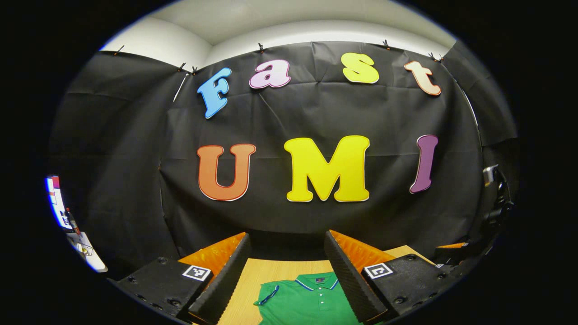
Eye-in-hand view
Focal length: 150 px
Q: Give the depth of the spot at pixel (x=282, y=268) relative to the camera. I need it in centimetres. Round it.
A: 42
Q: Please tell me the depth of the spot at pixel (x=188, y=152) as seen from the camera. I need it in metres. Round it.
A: 0.55
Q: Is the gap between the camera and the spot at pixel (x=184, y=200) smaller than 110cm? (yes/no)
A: Yes
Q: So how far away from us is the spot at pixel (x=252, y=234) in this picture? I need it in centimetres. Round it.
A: 50
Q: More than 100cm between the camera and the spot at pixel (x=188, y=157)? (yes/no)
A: No
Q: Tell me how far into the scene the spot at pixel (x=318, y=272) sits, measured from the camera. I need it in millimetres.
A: 394
